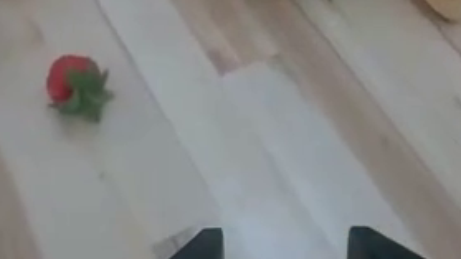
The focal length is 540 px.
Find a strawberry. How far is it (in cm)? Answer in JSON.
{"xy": [78, 93], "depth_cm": 30.4}
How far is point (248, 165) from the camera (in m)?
0.316
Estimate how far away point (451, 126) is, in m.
0.342
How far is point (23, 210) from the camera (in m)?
0.292
